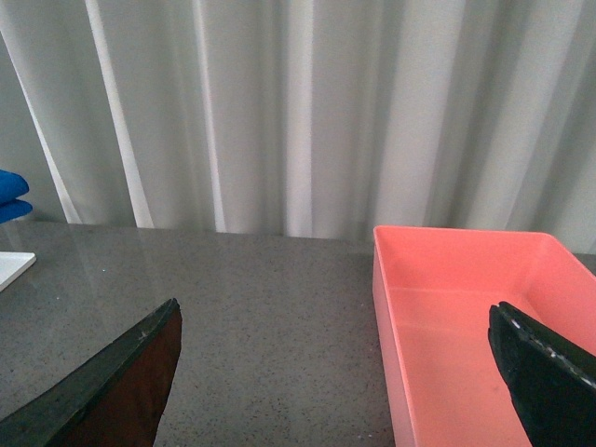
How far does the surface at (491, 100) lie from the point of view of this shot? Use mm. Estimated at 565 millimetres.
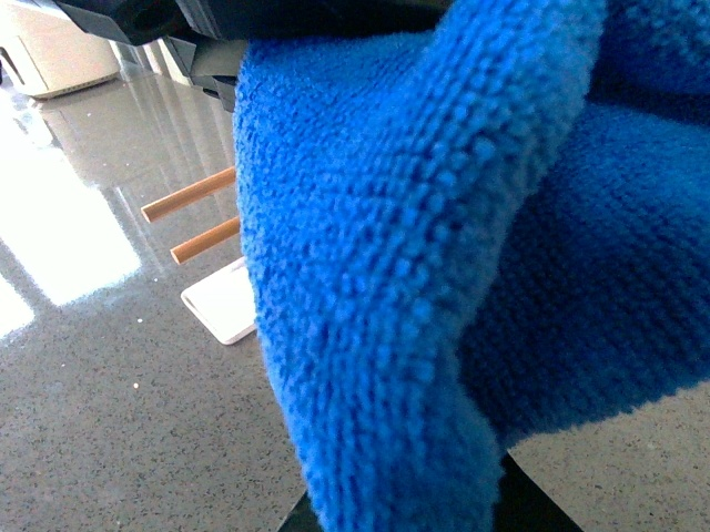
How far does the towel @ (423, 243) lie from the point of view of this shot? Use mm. Estimated at 60 millimetres.
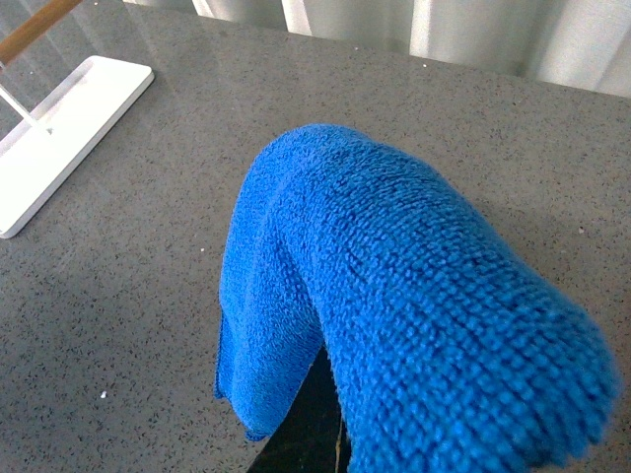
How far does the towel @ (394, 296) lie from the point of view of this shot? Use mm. Estimated at 63 millimetres.
